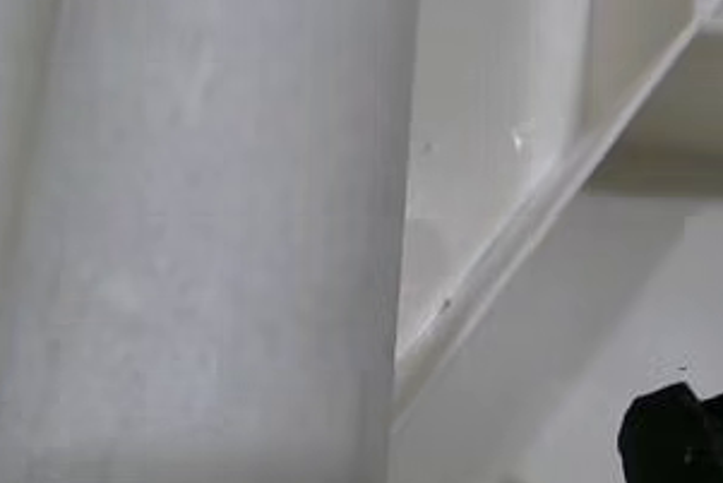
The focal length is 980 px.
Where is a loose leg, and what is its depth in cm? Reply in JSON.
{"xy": [198, 380], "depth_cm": 7.5}
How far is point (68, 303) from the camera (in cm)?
7.8
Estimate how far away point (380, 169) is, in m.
0.083
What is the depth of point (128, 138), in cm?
8.0
